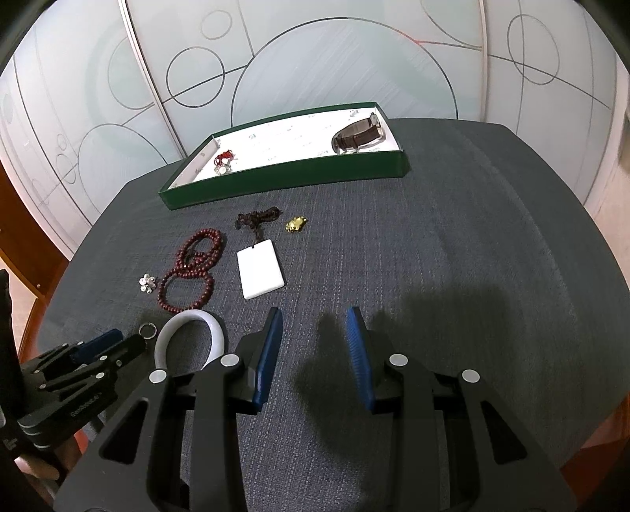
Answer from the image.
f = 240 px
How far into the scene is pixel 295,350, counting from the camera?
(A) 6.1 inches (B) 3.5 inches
(A) 6.1 inches
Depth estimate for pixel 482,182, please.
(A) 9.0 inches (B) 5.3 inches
(A) 9.0 inches
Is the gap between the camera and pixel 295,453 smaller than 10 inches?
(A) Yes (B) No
(A) Yes
